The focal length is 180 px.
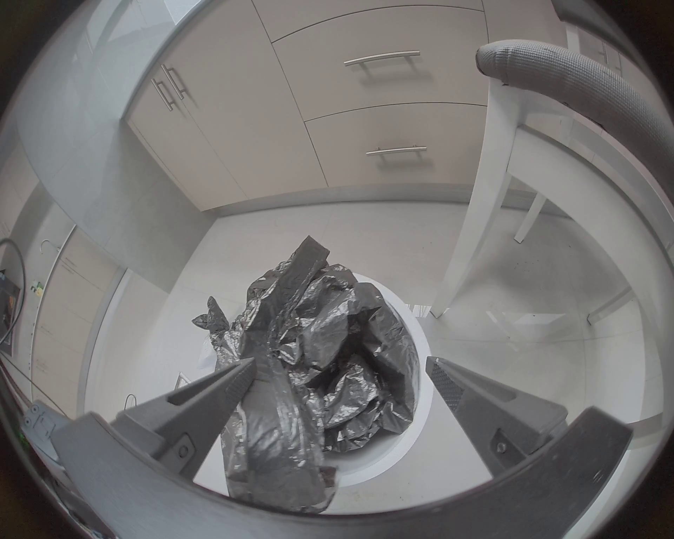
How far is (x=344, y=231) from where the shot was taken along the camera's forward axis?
1.994 ft

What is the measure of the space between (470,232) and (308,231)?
1.834 ft

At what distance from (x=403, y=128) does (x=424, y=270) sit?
365mm

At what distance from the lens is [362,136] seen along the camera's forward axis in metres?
0.40

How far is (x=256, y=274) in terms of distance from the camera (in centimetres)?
61.6

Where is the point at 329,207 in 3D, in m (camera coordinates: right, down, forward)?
(-0.030, -0.249, 0.702)

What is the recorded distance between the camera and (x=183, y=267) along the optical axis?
0.80 metres

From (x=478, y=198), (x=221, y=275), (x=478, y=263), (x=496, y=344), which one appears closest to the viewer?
(x=478, y=198)

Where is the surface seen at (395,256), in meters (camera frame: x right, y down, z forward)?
(0.167, -0.038, 0.500)

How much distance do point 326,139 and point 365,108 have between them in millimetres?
136

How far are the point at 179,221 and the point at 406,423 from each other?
1149 mm

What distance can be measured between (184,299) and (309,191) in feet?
2.40

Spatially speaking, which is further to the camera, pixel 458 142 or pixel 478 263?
pixel 478 263

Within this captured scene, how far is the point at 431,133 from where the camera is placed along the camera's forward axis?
346 mm

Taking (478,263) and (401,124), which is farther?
(478,263)

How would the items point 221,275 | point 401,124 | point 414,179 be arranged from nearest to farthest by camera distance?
point 401,124 → point 414,179 → point 221,275

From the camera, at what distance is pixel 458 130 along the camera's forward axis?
1.027 ft

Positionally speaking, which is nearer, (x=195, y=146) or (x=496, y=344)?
(x=496, y=344)

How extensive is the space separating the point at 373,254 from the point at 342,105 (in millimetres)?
406

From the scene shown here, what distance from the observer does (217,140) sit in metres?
0.47

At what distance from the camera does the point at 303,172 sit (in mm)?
547

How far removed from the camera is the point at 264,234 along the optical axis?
2.384ft

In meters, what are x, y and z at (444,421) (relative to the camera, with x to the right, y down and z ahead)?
(0.215, 0.303, 0.260)
